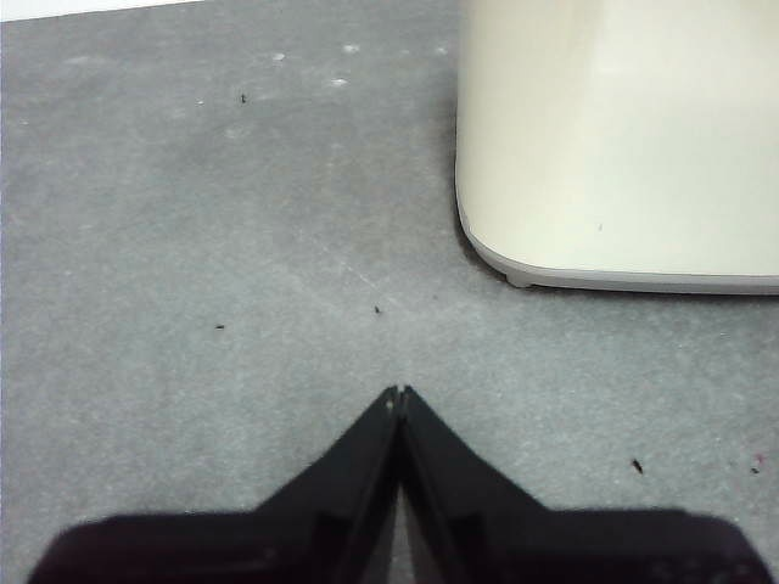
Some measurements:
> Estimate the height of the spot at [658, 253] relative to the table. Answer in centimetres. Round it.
4
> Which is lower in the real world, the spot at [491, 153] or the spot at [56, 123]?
spot at [56, 123]
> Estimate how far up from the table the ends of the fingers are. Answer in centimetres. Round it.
7
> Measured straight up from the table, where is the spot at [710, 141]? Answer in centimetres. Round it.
9
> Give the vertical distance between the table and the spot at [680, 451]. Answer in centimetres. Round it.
0
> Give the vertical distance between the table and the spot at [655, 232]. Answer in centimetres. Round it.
5
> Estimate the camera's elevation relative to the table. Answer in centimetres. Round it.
18
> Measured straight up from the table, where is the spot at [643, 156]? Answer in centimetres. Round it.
8
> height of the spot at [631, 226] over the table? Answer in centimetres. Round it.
5
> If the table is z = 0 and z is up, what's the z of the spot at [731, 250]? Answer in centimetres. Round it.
4
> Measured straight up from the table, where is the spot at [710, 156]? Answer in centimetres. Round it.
8
